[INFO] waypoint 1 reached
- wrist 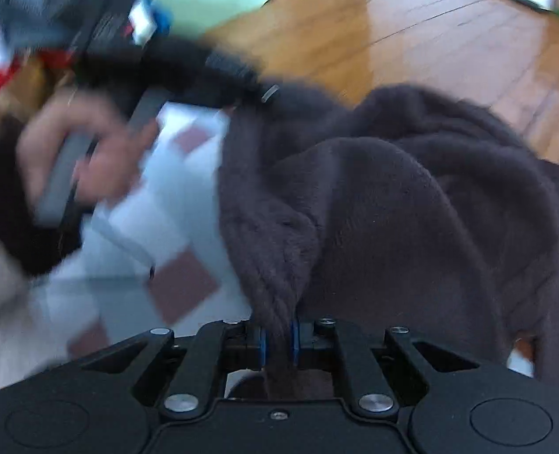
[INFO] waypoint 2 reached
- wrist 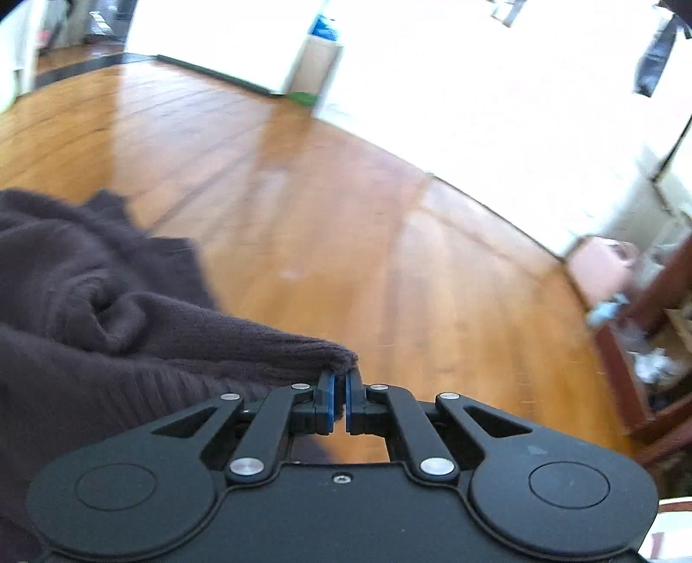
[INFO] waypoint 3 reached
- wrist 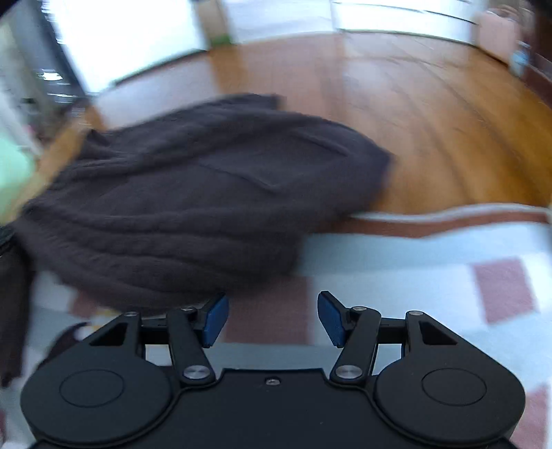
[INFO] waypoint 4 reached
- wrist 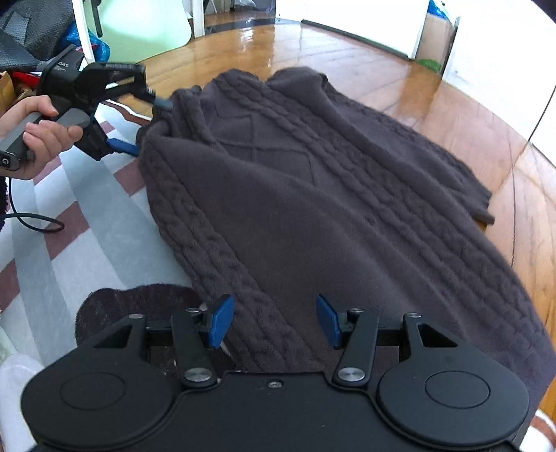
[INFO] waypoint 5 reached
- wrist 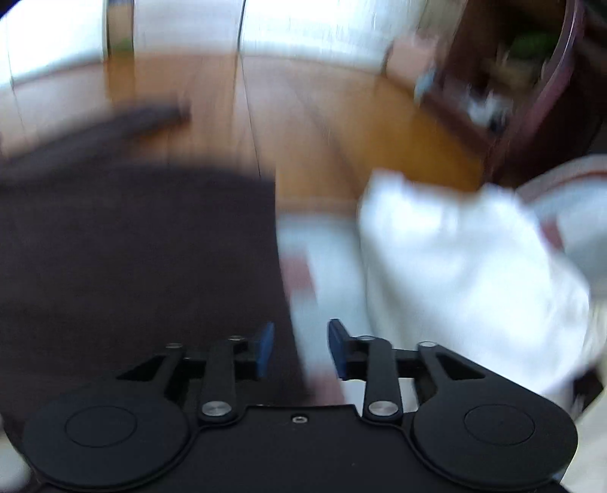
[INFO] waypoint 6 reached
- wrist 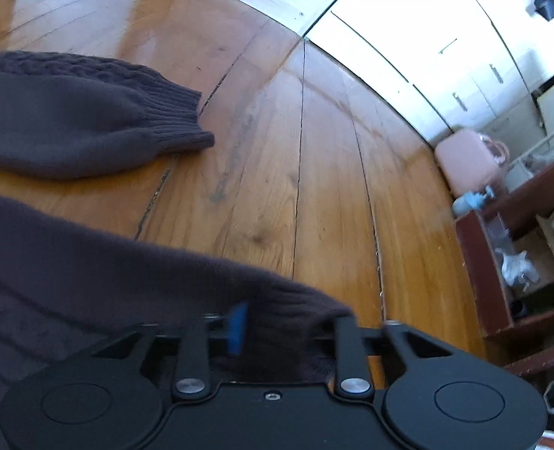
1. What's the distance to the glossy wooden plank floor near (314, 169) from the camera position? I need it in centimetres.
42 cm
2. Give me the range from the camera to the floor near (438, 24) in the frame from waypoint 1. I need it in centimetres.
58 cm
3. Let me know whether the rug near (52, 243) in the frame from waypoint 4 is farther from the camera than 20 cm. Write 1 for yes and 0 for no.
1
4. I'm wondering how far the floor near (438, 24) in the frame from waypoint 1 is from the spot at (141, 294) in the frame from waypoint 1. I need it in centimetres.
78 cm
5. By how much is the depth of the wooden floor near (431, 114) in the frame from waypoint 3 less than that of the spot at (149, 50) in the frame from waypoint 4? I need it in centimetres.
34 cm
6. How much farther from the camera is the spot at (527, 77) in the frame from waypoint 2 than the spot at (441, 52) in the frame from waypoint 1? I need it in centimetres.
26 cm
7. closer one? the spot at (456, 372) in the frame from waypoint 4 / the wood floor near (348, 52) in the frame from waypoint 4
the spot at (456, 372) in the frame from waypoint 4
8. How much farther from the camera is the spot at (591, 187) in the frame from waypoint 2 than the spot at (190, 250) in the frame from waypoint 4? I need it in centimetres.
72 cm
